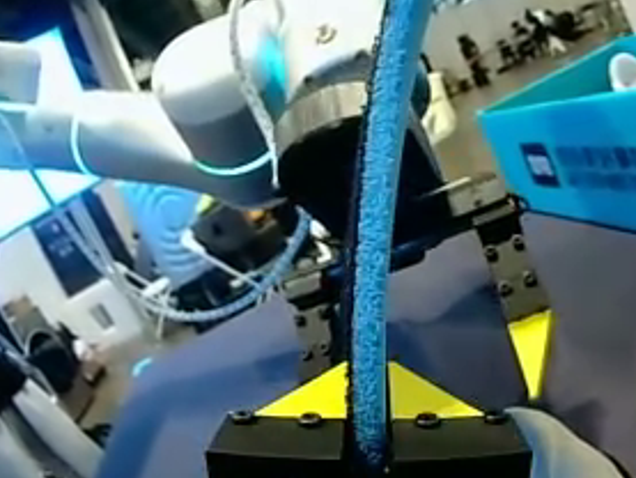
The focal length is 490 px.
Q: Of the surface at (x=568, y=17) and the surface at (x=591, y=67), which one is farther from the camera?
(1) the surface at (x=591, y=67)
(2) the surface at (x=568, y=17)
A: 2
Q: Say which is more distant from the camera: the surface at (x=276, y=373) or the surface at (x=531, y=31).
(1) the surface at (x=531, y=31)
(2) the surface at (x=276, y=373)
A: 1
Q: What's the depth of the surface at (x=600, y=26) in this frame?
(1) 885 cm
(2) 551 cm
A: 2
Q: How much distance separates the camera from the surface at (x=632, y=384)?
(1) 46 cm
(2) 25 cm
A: 2
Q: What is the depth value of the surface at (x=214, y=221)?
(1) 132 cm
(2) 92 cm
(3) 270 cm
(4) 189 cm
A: 3
